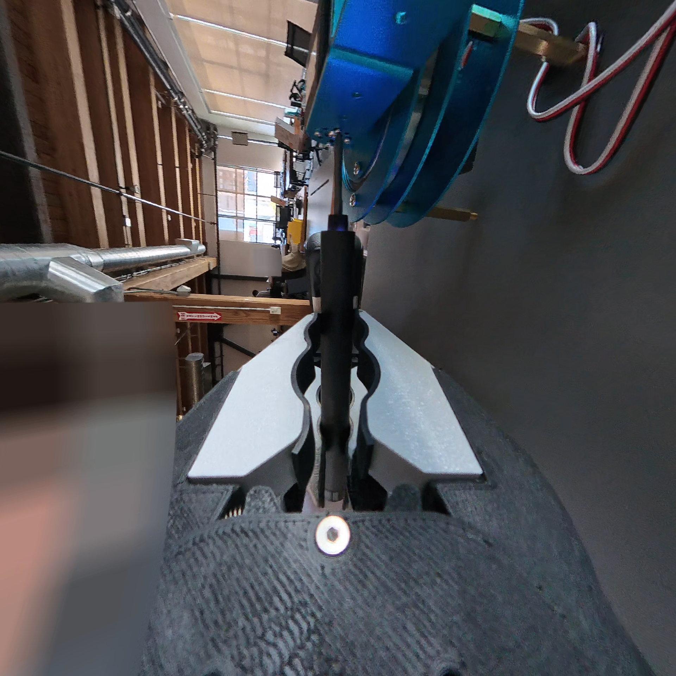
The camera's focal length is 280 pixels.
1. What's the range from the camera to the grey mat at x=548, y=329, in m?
It's roughly 0.124 m from the lens.
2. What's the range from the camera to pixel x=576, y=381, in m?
It's roughly 0.112 m from the lens.
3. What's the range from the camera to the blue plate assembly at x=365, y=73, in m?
It's roughly 0.082 m from the lens.
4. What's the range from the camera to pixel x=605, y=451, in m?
It's roughly 0.102 m from the lens.
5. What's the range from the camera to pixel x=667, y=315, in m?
It's roughly 0.087 m from the lens.
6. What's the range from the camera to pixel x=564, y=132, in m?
It's roughly 0.118 m from the lens.
